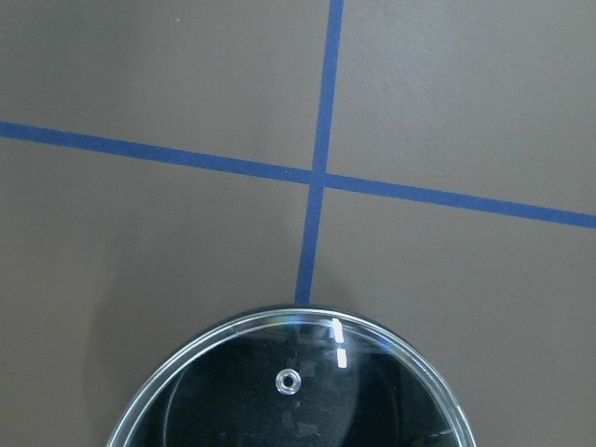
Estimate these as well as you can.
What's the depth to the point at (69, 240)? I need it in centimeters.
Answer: 27.8 centimeters.
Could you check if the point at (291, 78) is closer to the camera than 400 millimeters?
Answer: Yes
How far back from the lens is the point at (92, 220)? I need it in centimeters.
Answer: It's roughly 28.1 centimeters from the lens.
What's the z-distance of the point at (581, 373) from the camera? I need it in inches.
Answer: About 12.1 inches from the camera.
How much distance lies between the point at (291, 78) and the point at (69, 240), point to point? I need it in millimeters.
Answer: 185 millimeters
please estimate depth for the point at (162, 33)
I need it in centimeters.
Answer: It's 29.9 centimeters away.
